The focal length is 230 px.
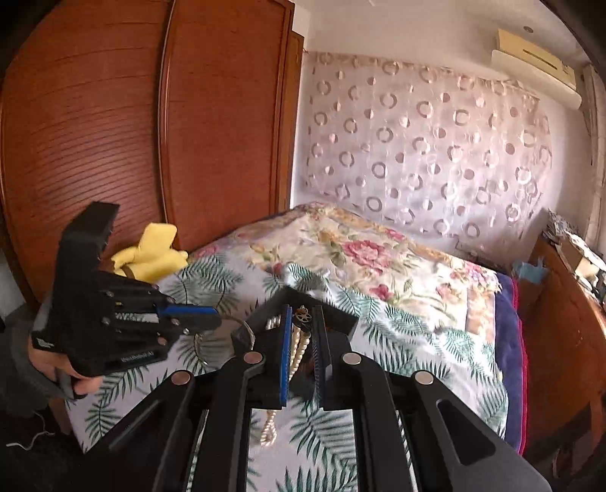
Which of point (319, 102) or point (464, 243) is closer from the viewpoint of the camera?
point (464, 243)

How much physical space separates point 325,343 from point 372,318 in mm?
726

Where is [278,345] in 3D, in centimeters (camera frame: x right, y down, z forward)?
(-0.9, 3.6, 8.8)

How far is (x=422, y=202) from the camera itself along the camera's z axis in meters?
1.784

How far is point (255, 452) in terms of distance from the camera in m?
0.190

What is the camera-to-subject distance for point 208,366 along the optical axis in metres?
0.285

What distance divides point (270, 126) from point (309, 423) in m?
1.337

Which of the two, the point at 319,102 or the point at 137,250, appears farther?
the point at 319,102

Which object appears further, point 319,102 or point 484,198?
point 319,102

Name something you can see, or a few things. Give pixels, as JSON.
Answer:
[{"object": "pearl necklace", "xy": [299, 348]}]

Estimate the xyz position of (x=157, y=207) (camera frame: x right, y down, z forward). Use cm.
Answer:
(-61.3, -20.2, 83.8)

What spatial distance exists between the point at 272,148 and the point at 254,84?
1.353ft

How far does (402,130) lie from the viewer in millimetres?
1612

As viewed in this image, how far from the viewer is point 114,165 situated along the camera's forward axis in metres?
0.598

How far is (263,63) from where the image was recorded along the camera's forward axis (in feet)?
2.969

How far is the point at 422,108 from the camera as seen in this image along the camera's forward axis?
143.0 centimetres

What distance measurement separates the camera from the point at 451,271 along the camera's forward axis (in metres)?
1.049

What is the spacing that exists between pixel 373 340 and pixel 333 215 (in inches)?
45.58
